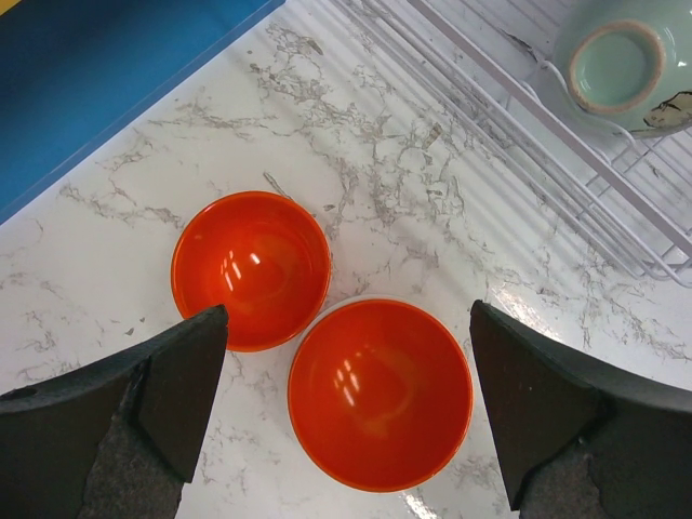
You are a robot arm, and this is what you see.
Robot, how far are your fingertips from the orange bowl at column 251, row 254? Roughly is fine. Answer: 19 cm.
What depth would a depth sensor at the camera report for the rack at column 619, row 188? Roughly is fine. Answer: 34 cm.
Is the rack to the gripper's left or to its right? Answer: Right.
